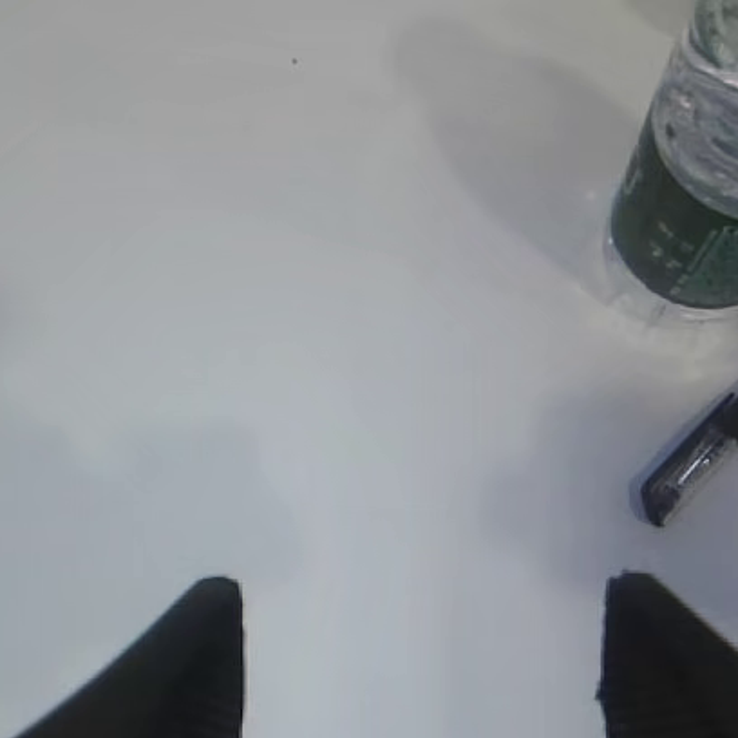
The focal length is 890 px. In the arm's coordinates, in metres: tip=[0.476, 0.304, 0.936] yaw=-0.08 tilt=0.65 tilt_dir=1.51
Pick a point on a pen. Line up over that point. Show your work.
Pen: at (737, 415)
Going straight down, the gripper lands at: (421, 650)
Gap right in the image ≈ 0.102 m
Gap up in the image ≈ 0.075 m
Image right, in the arm's axes = (cos(yaw), sin(yaw)) = (cos(-0.08), sin(-0.08)) = (0.997, -0.080)
Image up, in the arm's axes = (-sin(yaw), cos(yaw)) = (0.080, 0.997)
Move = gap right × image right + gap up × image up = 0.102 × (0.997, -0.080) + 0.075 × (0.080, 0.997) = (0.108, 0.067) m
New position = tip + move = (0.476, 0.304) + (0.108, 0.067) = (0.584, 0.371) m
Length of the move = √(0.108² + 0.067²) = 0.127 m
Lined up before moving (within 0.02 m)? 0.127 ≥ 0.02, so no
